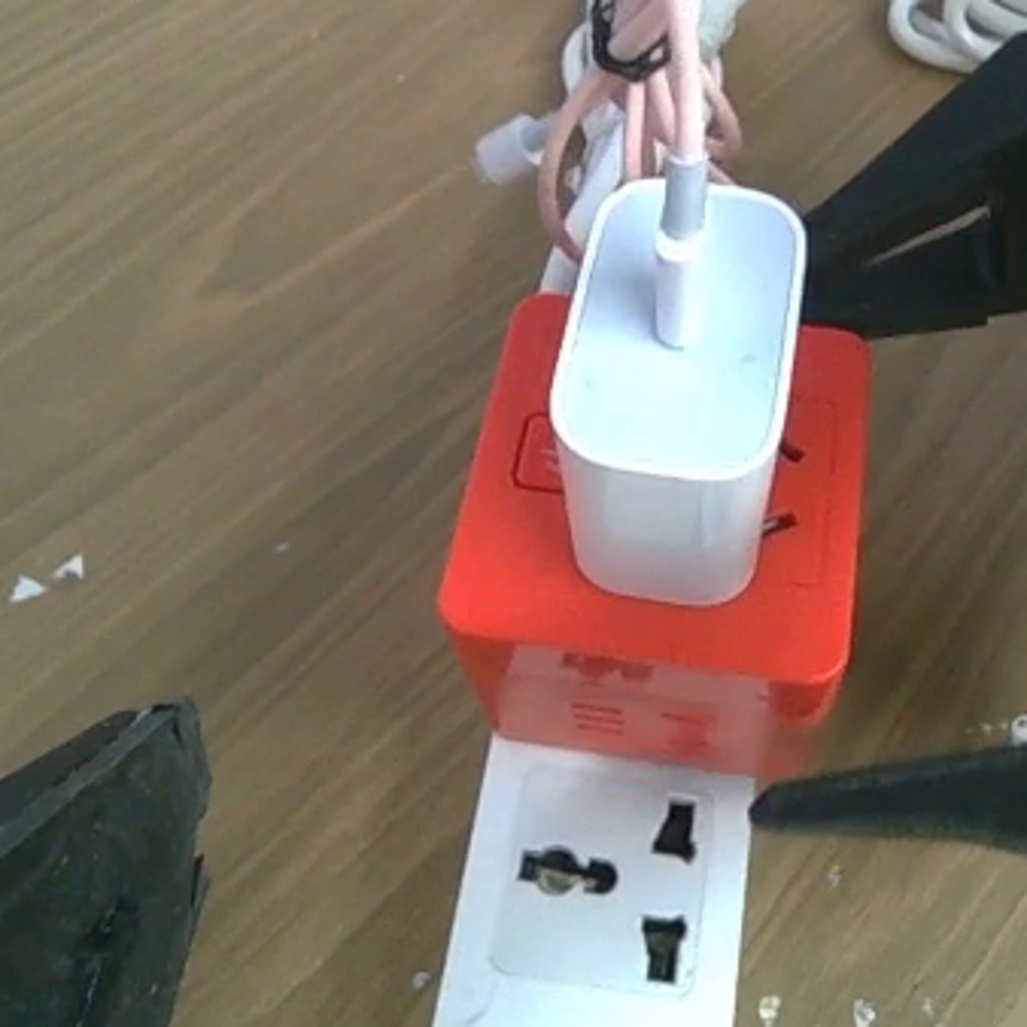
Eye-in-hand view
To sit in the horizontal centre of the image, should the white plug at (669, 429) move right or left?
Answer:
left
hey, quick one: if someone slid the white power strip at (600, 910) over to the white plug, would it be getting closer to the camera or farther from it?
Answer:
closer
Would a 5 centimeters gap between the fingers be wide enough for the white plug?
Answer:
Yes.
